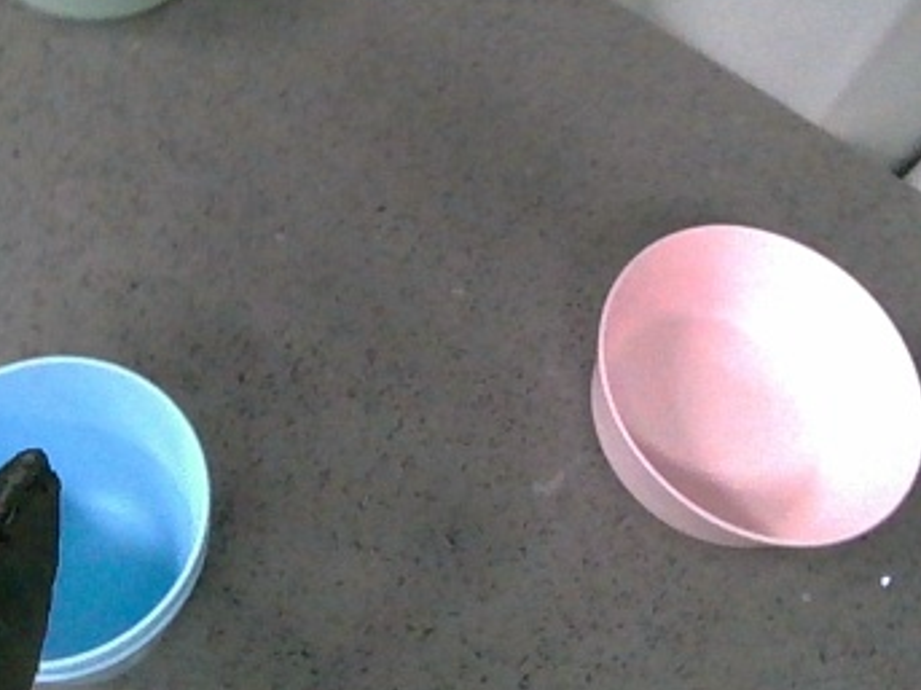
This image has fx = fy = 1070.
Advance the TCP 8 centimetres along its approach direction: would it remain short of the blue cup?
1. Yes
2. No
1
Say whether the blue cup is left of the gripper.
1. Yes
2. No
1
